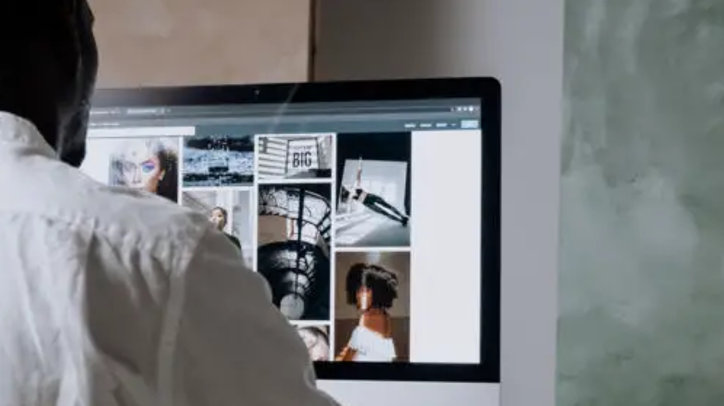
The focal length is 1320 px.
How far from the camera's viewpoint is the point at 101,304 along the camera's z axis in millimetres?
853

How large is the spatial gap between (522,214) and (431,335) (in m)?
0.58

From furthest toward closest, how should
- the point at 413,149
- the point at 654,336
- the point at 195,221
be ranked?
1. the point at 654,336
2. the point at 413,149
3. the point at 195,221

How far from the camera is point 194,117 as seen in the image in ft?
5.45

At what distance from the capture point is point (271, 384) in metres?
0.91

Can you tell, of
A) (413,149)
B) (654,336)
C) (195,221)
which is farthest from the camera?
(654,336)

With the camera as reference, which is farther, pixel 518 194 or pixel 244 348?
pixel 518 194

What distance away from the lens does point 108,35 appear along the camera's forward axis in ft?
6.87

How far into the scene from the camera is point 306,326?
1.60m

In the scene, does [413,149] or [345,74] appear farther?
[345,74]

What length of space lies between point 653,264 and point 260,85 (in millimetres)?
718

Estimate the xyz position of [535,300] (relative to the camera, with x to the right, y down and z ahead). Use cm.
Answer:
(28, 15, 208)

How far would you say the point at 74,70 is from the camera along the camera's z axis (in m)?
1.06

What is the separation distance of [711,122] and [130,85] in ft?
2.95

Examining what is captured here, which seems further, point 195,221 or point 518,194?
point 518,194

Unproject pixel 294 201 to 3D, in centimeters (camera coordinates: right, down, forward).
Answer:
(-8, 0, 162)

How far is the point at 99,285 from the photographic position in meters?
0.85

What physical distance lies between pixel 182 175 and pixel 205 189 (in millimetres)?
36

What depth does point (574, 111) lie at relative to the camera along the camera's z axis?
2.06 metres

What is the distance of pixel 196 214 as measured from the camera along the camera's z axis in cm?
91

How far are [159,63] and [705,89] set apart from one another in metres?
0.84

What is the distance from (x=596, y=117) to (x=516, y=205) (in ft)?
0.62

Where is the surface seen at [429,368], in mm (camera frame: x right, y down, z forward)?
(80, 197, 1556)
